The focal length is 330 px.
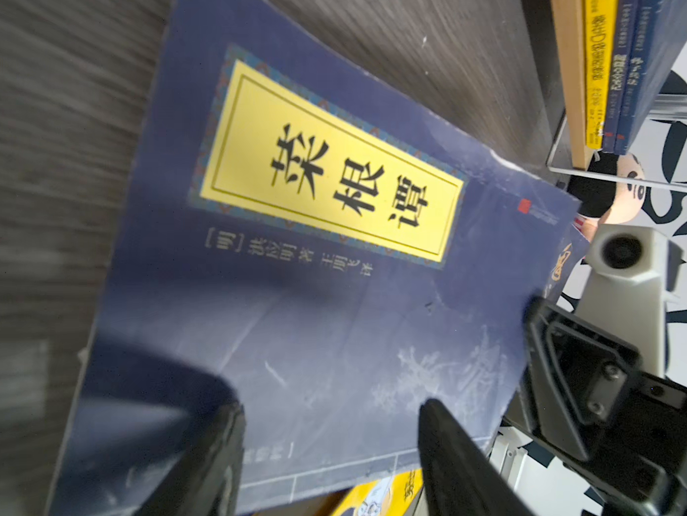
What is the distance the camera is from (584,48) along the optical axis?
0.191 meters

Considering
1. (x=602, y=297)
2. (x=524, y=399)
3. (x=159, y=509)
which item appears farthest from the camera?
(x=602, y=297)

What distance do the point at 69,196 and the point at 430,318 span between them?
4.76 inches

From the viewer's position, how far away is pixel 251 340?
3.76 inches

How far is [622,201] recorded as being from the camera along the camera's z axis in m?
0.490

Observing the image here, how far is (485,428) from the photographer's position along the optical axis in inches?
7.45

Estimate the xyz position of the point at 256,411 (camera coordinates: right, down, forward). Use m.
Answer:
(-0.026, 0.043, 0.103)

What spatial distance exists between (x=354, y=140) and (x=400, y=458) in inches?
5.02

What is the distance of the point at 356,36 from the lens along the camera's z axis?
10.8 centimetres

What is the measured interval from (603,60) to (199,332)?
25.4 centimetres

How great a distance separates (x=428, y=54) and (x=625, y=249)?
0.575 feet

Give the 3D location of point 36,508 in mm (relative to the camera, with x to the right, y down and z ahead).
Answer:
(-74, 56, 81)

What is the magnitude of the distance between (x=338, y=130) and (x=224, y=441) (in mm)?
80

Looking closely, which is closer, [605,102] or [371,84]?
[371,84]

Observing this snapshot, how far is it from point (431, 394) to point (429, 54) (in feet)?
0.455

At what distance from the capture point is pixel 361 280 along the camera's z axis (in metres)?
0.113

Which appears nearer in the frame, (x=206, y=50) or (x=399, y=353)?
(x=206, y=50)

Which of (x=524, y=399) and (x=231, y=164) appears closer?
(x=231, y=164)

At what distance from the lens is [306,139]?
0.289 ft

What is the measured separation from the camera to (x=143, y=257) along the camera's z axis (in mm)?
75

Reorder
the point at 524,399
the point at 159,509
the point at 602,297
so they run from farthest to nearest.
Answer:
the point at 602,297
the point at 524,399
the point at 159,509

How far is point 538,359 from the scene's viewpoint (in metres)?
0.182

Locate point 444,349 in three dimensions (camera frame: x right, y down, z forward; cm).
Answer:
(4.3, 3.6, 14.8)
